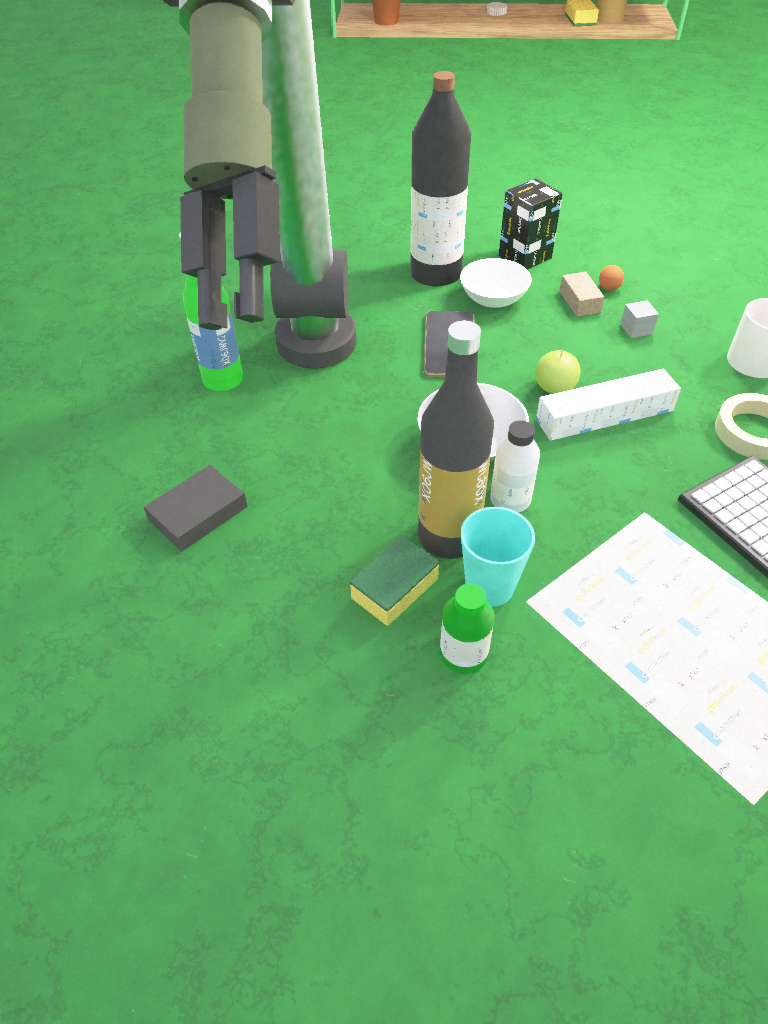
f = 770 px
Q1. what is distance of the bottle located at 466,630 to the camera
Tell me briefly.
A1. About 76.4cm.

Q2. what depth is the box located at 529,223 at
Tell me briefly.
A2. Roughly 125.0cm from the viewpoint.

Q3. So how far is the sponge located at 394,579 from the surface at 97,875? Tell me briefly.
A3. The distance is about 40.4cm.

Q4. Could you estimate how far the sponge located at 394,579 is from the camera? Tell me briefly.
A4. The depth is 86.1cm.

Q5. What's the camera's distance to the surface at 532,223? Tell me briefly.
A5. It's about 125.4cm away.

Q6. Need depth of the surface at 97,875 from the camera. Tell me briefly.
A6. Approximately 69.7cm.

